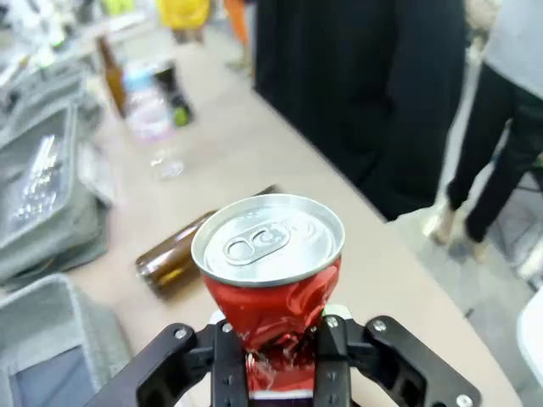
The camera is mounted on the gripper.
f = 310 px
Checking: how far is the spot at [97, 378] from my camera right now? Round it.
Answer:
19cm
Checking: how far is the slim red metal can @ [271, 292] from my camera right now? Round it.
Answer:
9cm
Checking: how far is the spot at [504, 341] from my camera right now? Round it.
Answer:
104cm
Checking: how far is the spot at [288, 228] from my camera right now? Round it.
Answer:
11cm
Checking: how far is the spot at [91, 342] from my camera right now? Round it.
Answer:
21cm
